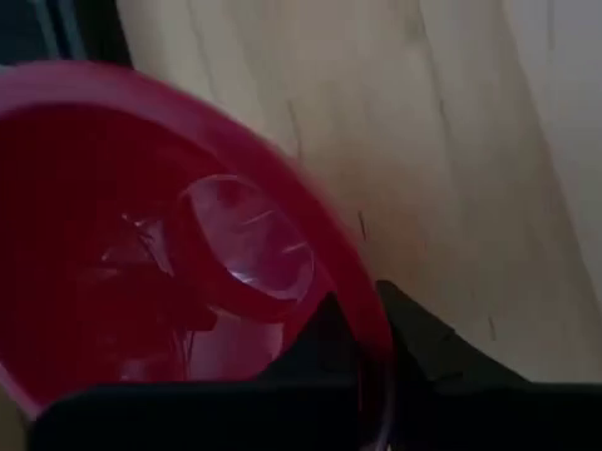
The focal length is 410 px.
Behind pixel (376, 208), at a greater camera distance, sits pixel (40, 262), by 22 mm.
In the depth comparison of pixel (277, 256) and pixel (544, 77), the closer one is pixel (544, 77).
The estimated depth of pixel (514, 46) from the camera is 100 mm.
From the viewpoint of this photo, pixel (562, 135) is 97 mm away.
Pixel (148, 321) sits 153 mm from the camera.
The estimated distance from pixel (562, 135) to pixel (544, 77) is 16 mm.
